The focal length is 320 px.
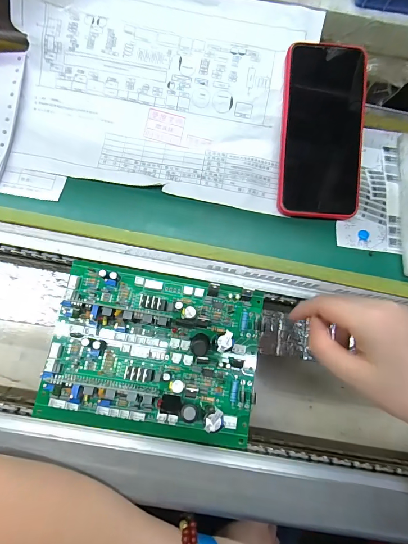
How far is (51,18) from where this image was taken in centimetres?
30.1

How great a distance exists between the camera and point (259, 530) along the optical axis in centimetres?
28.8

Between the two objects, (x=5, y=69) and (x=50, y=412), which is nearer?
(x=50, y=412)

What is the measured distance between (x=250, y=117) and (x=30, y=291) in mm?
313

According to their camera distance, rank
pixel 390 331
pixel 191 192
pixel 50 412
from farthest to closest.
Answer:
1. pixel 191 192
2. pixel 50 412
3. pixel 390 331

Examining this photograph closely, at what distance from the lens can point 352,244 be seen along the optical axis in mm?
307

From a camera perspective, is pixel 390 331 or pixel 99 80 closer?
pixel 390 331

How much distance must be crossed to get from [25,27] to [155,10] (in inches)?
4.91

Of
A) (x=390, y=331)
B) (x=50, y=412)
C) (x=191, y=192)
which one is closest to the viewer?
(x=390, y=331)

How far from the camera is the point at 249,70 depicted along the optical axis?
310 mm

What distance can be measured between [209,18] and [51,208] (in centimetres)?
24.0

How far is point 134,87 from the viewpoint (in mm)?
308

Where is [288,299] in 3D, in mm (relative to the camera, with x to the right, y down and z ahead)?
(80, 26, 300)

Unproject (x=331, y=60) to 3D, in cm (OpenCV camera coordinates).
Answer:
(12.1, -20.1, 30.1)

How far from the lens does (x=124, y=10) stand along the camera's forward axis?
30.7 centimetres

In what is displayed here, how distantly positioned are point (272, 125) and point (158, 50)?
13.2 centimetres

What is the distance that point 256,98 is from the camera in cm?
31.0

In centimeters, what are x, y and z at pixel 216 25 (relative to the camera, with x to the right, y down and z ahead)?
(1.2, -24.2, 31.1)

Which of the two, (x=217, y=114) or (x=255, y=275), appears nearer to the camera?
(x=255, y=275)

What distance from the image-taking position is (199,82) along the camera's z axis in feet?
1.01

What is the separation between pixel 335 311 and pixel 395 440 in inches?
10.08

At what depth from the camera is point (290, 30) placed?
31.0 cm

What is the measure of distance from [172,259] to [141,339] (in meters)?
0.08
